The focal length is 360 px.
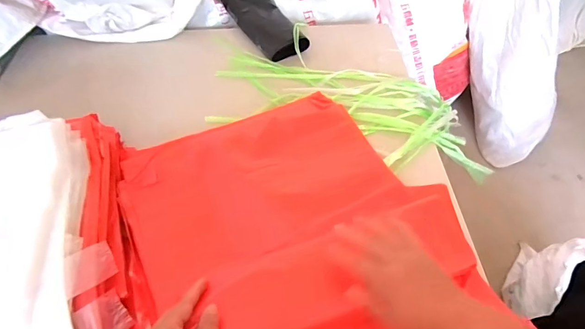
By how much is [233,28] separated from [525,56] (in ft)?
2.522

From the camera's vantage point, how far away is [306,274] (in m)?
0.416

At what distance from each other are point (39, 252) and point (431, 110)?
633 millimetres

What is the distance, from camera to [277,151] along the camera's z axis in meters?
0.566

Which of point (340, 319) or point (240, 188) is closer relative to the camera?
point (340, 319)

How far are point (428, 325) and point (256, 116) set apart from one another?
39.8 cm

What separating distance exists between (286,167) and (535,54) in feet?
2.632

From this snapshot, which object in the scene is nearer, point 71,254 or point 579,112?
point 71,254

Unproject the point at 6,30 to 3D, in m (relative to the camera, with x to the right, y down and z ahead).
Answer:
(-0.494, -0.235, 0.665)

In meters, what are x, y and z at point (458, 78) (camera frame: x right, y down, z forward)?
(0.510, -0.263, 1.075)

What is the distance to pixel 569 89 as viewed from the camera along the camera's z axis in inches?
48.42

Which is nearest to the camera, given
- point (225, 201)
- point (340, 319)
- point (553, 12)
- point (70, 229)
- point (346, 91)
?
point (340, 319)

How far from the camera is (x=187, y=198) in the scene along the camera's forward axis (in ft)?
1.752

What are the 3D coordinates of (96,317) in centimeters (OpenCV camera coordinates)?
(-20.9, 16.4, 41.6)

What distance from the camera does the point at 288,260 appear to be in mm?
430

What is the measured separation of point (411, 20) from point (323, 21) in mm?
260

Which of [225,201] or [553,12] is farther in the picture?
[553,12]

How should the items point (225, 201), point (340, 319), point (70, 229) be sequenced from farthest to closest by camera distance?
point (225, 201)
point (70, 229)
point (340, 319)

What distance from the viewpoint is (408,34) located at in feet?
3.179

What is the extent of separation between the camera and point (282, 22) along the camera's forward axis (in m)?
0.763

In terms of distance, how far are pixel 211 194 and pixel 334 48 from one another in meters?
0.537

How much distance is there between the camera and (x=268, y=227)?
50.7 centimetres

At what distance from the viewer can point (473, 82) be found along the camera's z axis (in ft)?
3.459
